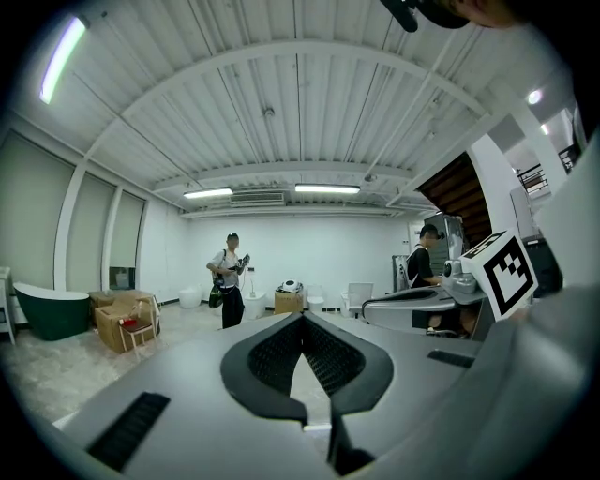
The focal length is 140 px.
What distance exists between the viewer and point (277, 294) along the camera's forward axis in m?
2.73

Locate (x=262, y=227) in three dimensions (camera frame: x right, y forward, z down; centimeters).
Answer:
(-100.9, 377.9, -35.7)

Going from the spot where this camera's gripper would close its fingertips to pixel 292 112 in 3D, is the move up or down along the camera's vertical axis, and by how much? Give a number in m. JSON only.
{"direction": "up", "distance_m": 1.580}

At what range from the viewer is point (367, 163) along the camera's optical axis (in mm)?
2211

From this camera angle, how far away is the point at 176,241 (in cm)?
331.6

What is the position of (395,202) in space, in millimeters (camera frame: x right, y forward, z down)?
(2456, 3190, -969)

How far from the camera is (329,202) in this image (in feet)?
12.69

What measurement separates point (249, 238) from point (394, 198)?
374.9 cm

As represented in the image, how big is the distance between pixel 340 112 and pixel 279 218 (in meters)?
2.87

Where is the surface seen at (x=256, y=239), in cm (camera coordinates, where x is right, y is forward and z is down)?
(-117.8, 373.0, -2.4)

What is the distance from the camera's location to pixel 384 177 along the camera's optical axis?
7.402 feet

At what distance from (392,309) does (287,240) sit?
3598 millimetres

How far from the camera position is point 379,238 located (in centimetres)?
368.8

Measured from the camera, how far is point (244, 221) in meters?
3.81

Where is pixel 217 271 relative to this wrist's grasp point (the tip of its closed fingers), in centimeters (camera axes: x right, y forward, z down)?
(-117.8, 172.3, 39.0)

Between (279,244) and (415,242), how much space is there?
4097 mm

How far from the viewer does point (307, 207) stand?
3.33m

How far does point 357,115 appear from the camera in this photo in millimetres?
1325

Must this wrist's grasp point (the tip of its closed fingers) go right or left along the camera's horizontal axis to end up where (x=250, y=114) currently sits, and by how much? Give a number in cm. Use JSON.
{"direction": "left", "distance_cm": 60.3}

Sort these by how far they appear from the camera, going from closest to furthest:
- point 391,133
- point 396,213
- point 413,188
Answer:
1. point 391,133
2. point 413,188
3. point 396,213

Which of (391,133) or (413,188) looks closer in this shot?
(391,133)

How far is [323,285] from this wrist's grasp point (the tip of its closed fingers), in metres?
3.66

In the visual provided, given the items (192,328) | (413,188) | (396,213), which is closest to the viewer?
(192,328)

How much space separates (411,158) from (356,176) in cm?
107.6

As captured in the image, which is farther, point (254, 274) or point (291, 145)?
point (254, 274)

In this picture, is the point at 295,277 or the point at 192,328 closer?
the point at 192,328

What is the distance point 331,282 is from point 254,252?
7.149ft
